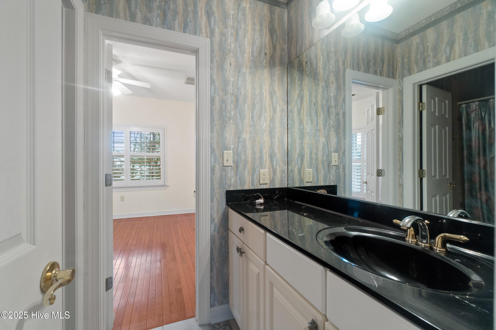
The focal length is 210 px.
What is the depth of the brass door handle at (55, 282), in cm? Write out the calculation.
Edges: (74, 268), (44, 305)
Actual size ≈ 10.5 cm
Size in pixels = √((74 − 44)² + (305 − 268)²) = 48 px
Distance = focal length × actual size / size in pixels = 210 × 10.5 / 48 = 45.9 cm
